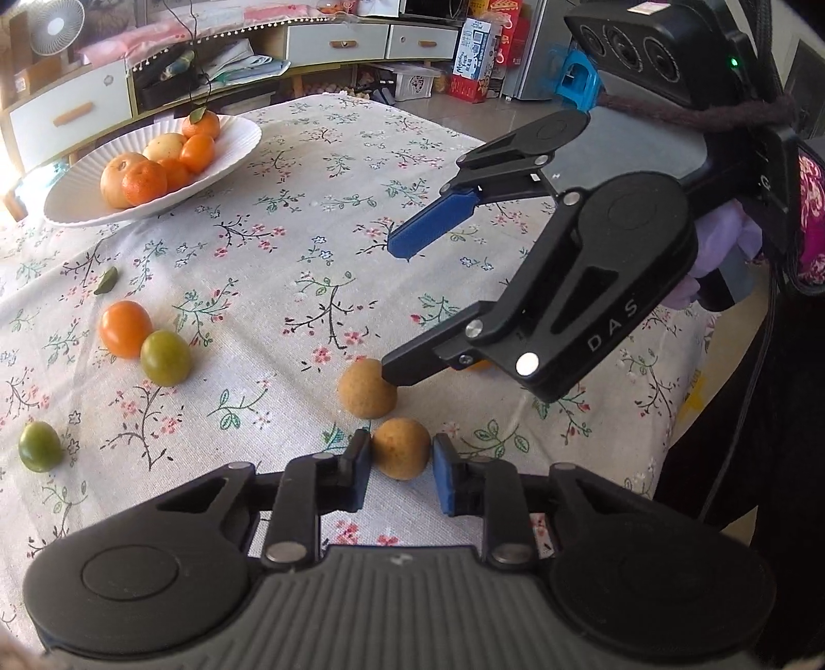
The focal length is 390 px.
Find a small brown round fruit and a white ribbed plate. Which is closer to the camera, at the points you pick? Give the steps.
Small brown round fruit: at (399, 440), depth ≈ 14.6 cm
White ribbed plate: at (242, 136), depth ≈ 29.0 cm
Compare the depths: 14.6 < 29.0
Answer: small brown round fruit
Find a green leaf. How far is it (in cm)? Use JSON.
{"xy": [107, 282], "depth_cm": 21.0}
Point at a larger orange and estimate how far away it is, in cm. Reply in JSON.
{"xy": [124, 327], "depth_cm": 17.1}
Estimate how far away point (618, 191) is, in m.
0.109
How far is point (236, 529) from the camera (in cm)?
7.3
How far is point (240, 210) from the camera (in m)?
0.269
